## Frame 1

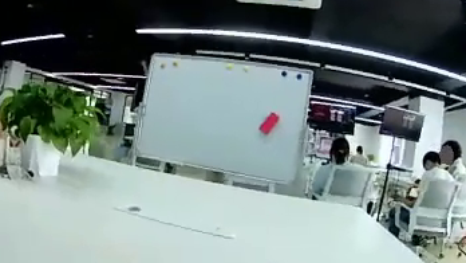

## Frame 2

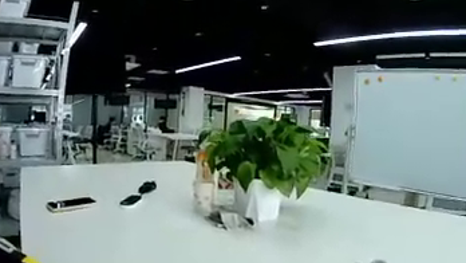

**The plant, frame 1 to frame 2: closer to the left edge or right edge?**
Right edge.

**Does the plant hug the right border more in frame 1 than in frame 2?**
No.

